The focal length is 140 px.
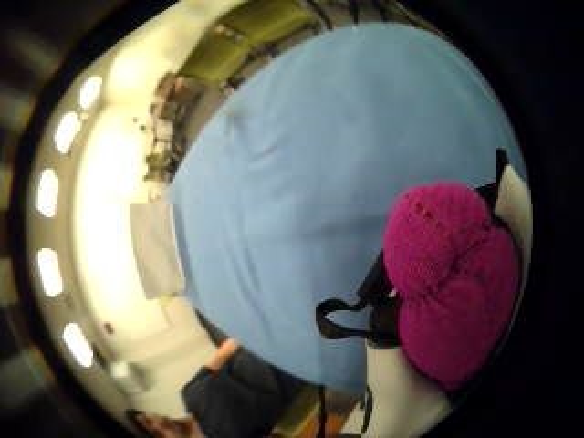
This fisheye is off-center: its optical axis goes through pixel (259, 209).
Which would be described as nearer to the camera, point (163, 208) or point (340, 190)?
point (340, 190)

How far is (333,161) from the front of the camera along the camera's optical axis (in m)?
0.114

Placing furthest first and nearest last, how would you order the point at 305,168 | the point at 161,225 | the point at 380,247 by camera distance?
the point at 161,225 → the point at 305,168 → the point at 380,247

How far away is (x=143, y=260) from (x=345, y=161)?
0.561 m

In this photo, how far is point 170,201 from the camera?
435 millimetres

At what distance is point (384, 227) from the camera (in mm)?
87

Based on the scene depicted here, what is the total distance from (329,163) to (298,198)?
0.045 metres

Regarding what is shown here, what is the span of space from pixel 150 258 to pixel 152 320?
8.966ft

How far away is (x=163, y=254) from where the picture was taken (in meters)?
0.405

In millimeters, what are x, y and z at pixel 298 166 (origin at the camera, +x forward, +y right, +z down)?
(138, 40, -44)

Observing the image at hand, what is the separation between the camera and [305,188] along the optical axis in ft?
0.442

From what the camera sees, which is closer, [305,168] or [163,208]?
[305,168]

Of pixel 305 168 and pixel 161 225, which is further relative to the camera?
pixel 161 225

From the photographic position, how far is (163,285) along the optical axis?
0.379 metres

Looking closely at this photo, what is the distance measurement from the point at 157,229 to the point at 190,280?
0.698 feet

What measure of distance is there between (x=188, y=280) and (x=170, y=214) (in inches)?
9.26

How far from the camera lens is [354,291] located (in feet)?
0.326

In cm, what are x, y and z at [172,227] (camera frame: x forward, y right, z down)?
(44.5, -30.5, 6.2)

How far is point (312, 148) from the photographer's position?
0.125 metres

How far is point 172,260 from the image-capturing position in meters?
0.417

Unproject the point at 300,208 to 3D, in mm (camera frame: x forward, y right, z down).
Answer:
(139, 41, -1)

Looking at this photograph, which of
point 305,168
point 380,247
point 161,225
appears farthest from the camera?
point 161,225

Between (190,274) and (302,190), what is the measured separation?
1.206 ft
